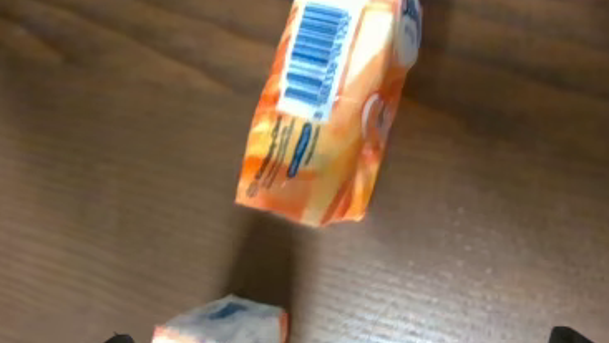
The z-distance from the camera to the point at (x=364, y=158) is 15.0 cm.
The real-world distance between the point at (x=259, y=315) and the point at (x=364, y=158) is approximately 6.4 cm.
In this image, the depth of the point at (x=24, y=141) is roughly 22.9 cm.
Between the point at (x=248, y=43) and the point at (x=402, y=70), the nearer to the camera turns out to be the point at (x=402, y=70).
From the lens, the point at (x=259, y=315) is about 17.4 cm away.
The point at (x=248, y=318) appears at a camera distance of 16.7 cm.
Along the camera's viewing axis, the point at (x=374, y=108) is 14.1 cm out.
